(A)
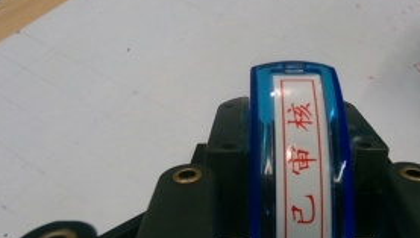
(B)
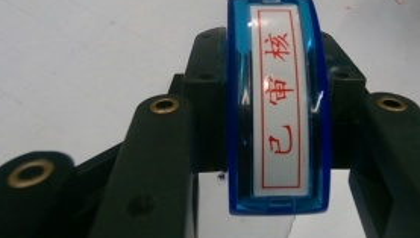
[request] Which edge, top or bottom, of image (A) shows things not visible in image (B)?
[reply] Top
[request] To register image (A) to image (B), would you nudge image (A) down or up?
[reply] Up
